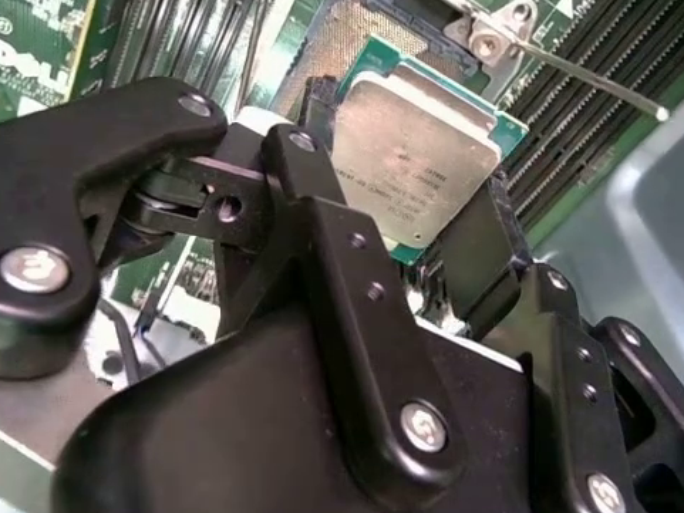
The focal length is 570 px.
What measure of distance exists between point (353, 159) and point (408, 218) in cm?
2.4

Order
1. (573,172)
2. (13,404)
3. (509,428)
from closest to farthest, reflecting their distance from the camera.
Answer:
1. (13,404)
2. (509,428)
3. (573,172)

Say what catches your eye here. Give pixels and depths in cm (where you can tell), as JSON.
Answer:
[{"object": "socket", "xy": [347, 37], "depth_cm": 17.1}, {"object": "chip", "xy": [418, 152], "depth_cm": 14.4}, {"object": "thin lever", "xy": [596, 73]}]

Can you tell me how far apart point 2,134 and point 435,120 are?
0.093 m

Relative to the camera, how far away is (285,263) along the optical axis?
0.095m

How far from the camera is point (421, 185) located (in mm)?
150

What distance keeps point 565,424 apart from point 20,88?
0.659ft

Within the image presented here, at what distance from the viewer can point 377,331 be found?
0.076 metres

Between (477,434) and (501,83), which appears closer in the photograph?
(477,434)

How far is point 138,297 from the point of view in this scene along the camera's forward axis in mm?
254

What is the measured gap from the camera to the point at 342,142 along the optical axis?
14.3 cm

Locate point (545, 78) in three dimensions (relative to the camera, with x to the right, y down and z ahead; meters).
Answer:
(0.065, -0.057, 0.177)

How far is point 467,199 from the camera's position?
0.152m

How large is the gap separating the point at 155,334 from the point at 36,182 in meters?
0.222

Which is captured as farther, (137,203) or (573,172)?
(573,172)

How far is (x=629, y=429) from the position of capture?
0.113 meters

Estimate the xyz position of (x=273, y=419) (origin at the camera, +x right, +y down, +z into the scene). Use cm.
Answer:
(-0.8, 1.9, 6.6)

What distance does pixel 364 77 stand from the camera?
0.132m
